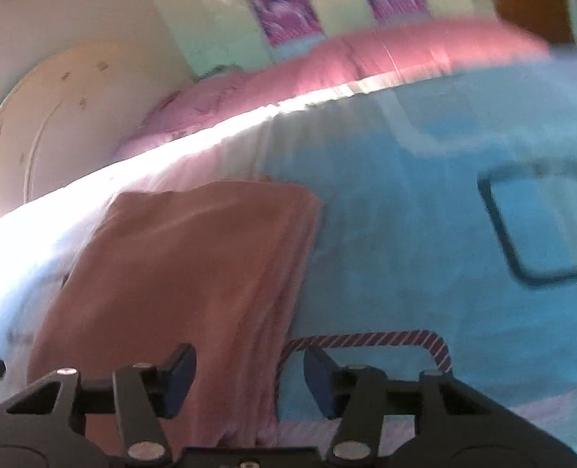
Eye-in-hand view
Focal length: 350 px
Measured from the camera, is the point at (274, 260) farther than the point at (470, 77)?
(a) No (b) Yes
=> (a)
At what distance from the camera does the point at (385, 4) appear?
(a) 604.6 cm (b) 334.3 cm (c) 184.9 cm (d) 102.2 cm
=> (c)
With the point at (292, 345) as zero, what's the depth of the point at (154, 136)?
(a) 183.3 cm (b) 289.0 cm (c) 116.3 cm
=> (c)
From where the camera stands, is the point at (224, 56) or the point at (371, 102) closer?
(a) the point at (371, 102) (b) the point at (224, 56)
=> (a)
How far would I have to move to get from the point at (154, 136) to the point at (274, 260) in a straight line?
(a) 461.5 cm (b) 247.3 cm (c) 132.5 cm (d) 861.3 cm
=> (c)
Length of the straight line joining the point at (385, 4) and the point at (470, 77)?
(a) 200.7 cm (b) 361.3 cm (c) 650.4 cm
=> (a)
